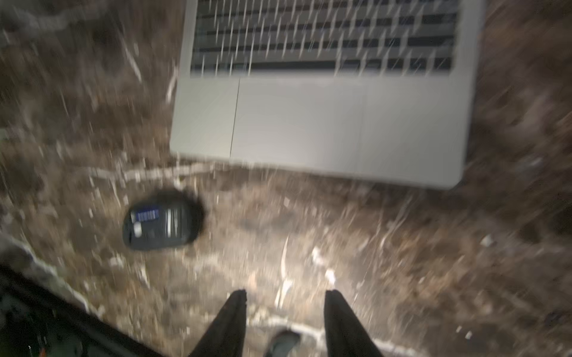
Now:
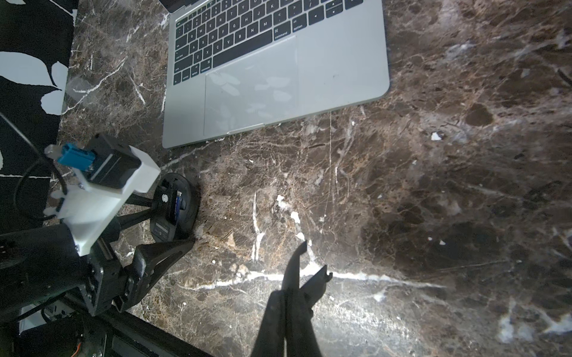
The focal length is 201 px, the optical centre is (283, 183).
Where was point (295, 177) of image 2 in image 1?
[337, 235]
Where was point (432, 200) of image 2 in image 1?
[469, 297]
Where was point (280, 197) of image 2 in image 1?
[316, 251]
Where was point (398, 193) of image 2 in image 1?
[439, 281]
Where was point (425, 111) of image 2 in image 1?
[483, 213]
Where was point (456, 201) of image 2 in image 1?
[490, 303]
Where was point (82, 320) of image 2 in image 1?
[45, 325]
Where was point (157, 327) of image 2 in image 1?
[150, 346]
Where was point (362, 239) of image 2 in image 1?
[396, 314]
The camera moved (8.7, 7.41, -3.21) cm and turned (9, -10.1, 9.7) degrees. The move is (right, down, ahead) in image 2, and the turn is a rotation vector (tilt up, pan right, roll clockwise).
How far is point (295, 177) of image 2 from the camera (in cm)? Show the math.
Match in image 1: (337, 235)
Lens distortion: small
Without the rotation = (337, 235) rotated by (-9, 10.1, -9.7) degrees = (394, 261)
Parallax in x = 394 - 295 = 99 px
Pixels from centre = 394 - 283 = 111 px
Depth = (focal length * move right - pixels from centre * move ahead) / parallax = (201 * 8.7 - 111 * (-3.21)) / 99 = (1748.7 - (-356.31)) / 99 = 2105.01 / 99 = 21.3 cm
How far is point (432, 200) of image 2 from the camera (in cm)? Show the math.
Match in image 1: (469, 297)
Lens distortion: small, but non-square pixels can throw off triangulation
Estimated depth: about 16.2 cm
